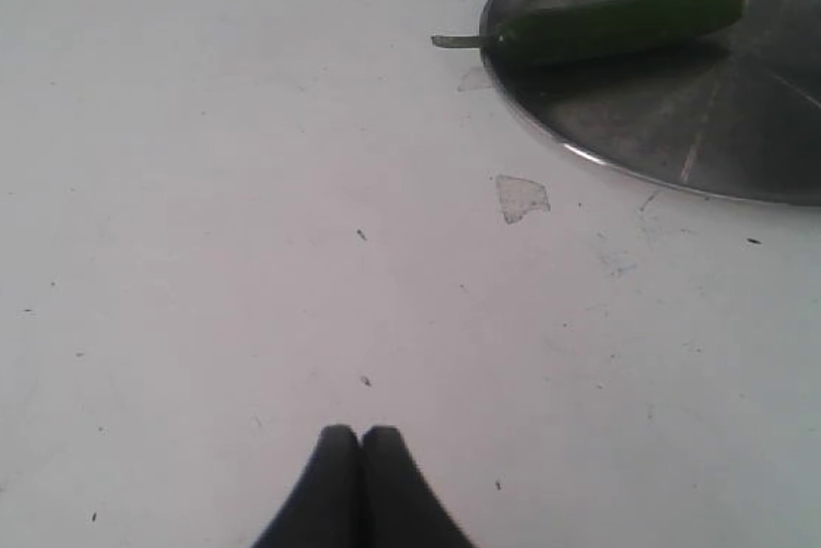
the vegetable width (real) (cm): 2.8
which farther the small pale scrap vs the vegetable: vegetable
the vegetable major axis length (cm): 12.7
